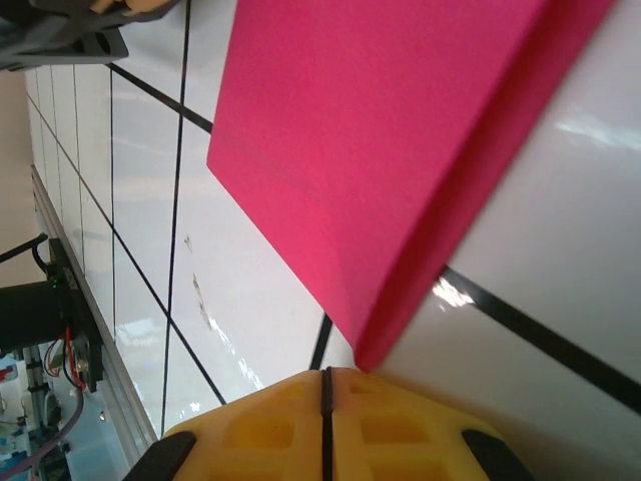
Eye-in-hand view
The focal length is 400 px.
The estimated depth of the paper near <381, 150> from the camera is 8 centimeters.
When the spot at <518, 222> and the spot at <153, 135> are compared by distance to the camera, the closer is the spot at <518, 222>.
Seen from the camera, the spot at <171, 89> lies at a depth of 16 centimeters.
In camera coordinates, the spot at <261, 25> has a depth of 10 centimeters.
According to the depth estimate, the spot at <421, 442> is 7 centimeters from the camera.
